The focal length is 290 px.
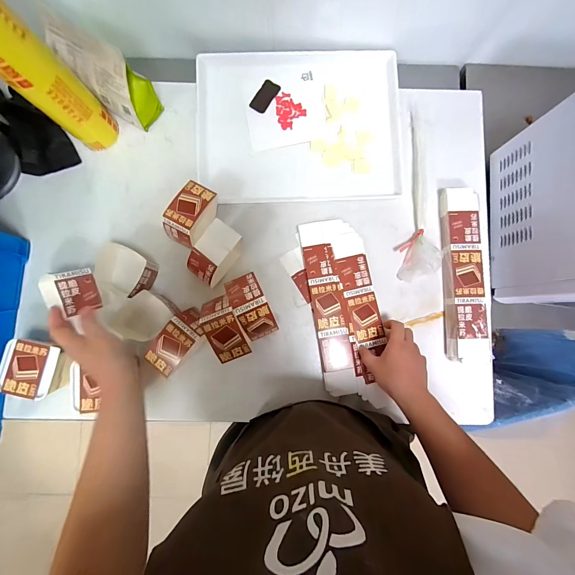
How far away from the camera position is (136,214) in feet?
2.06

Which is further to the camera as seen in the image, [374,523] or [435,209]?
[435,209]

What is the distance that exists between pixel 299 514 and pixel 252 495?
5.9 cm

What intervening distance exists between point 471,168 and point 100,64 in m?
0.75

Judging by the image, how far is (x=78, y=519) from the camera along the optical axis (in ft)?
1.05

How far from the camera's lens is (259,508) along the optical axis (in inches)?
11.40

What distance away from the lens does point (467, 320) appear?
56.7cm

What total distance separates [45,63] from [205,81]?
28.5 centimetres

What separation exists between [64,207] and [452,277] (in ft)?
2.71

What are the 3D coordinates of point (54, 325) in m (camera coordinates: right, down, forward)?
(-0.337, 0.055, 0.422)

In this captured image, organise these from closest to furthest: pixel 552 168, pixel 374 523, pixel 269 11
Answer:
1. pixel 374 523
2. pixel 552 168
3. pixel 269 11

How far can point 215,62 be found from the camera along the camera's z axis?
0.63 metres

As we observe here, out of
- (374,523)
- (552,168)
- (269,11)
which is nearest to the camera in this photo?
(374,523)

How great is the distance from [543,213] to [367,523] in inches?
22.14

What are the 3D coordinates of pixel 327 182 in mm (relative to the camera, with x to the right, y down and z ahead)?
(84, -222, 620)

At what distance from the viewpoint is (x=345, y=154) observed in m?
0.62

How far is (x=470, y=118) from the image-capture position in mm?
631

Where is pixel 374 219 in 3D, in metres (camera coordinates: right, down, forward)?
(0.185, -0.145, 0.622)

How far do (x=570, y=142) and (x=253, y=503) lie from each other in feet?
2.22

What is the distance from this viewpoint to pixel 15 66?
0.42m

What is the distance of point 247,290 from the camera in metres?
0.53

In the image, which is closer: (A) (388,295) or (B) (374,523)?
(B) (374,523)
